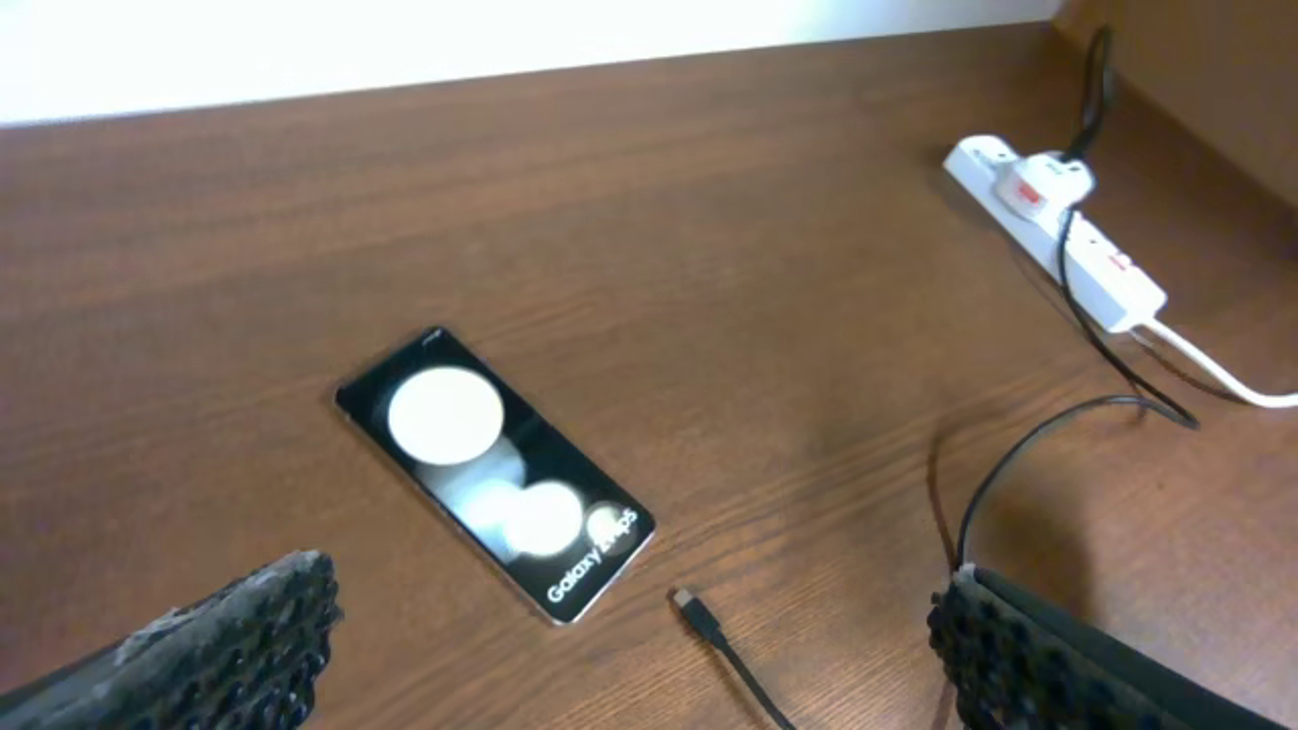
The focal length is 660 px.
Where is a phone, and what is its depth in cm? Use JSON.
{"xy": [530, 497], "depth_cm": 32.4}
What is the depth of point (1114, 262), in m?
0.524
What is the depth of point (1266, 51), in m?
0.692
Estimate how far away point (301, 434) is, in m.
0.323
